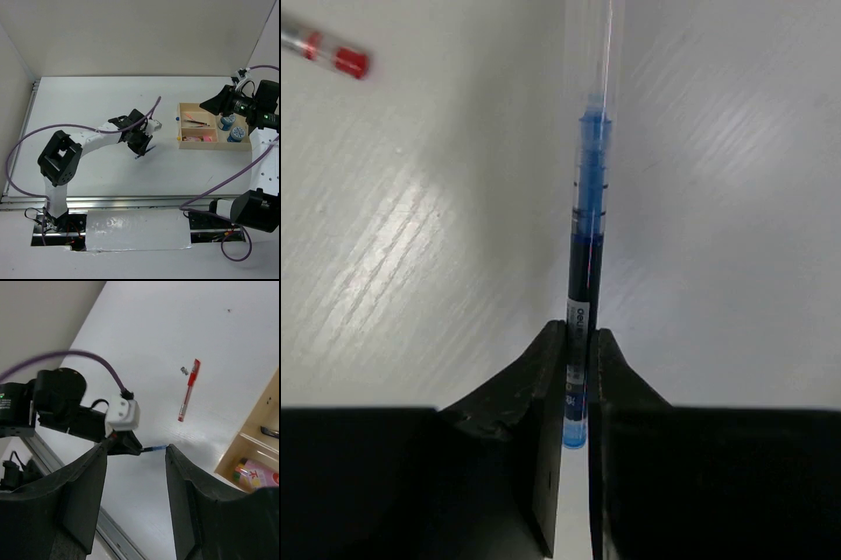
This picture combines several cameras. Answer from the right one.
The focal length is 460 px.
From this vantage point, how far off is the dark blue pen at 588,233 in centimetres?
12.7 cm
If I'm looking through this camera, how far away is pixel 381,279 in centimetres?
17.5 cm
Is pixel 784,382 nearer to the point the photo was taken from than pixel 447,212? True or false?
false
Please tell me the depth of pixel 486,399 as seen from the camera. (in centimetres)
8.6 cm
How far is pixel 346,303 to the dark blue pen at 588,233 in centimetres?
10.2 cm
